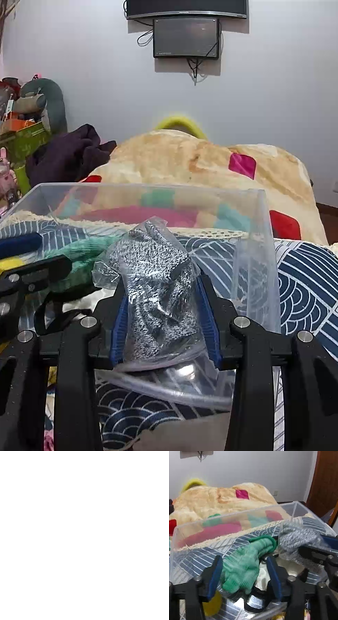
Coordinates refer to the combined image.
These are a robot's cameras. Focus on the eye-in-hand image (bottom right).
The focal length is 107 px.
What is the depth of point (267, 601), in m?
0.128
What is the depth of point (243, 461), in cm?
121.7
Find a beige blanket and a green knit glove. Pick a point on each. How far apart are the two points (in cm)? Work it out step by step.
Beige blanket: pixel (213, 500), depth ≈ 57.1 cm
Green knit glove: pixel (243, 566), depth ≈ 13.1 cm
Difference across the image ≈ 28.0 cm
Depth difference = 57.1 - 13.1 = 44.0 cm
Total distance = sqrt(difference across the image^2 + depth difference^2) = sqrt(28.0^2 + 44.0^2) = 52.2 cm
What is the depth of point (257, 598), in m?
0.139
